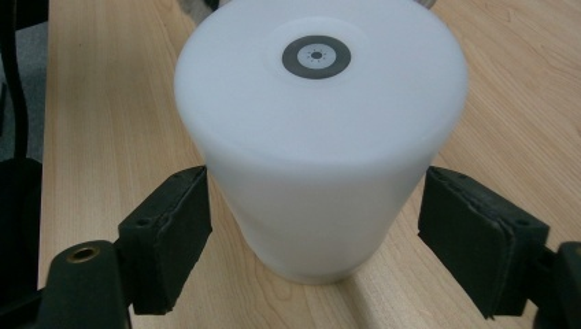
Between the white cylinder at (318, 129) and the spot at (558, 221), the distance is 7.4 inches.
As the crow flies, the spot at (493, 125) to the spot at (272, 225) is 7.5 inches.
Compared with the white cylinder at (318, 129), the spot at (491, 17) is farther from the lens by 8.3 inches.
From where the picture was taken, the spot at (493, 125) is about 8.3 inches away.
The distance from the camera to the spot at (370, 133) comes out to 2.6 inches.
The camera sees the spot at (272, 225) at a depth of 4.2 inches.
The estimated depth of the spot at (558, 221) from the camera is 6.8 inches.
